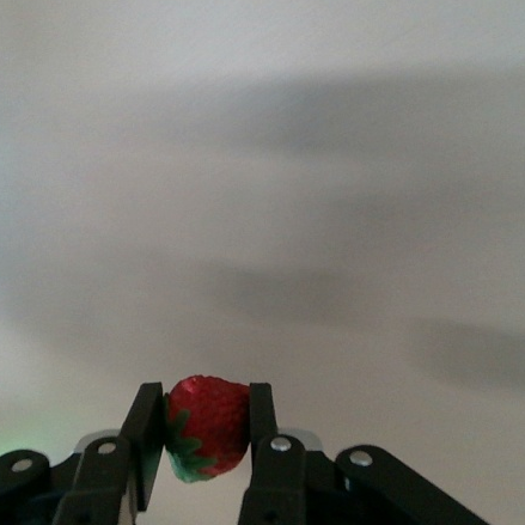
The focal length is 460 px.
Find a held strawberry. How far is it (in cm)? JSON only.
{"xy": [206, 427], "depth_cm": 13.9}
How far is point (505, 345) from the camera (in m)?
0.203
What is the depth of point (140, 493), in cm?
12.5
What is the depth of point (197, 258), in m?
0.283
